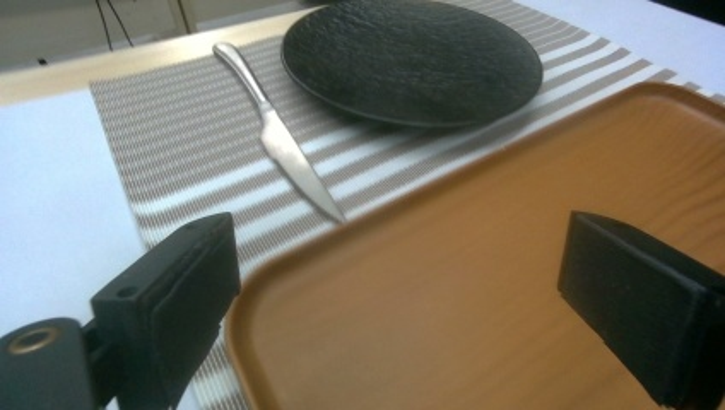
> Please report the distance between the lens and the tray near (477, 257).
19.5 centimetres
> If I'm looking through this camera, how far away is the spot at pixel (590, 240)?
8.4 centimetres
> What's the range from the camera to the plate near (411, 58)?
31.3 centimetres
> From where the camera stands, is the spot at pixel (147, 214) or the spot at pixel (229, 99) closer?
the spot at pixel (147, 214)
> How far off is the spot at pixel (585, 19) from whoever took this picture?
40.8 centimetres
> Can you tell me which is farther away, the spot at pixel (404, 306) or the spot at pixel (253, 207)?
the spot at pixel (253, 207)
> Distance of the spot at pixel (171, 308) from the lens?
6.5 centimetres
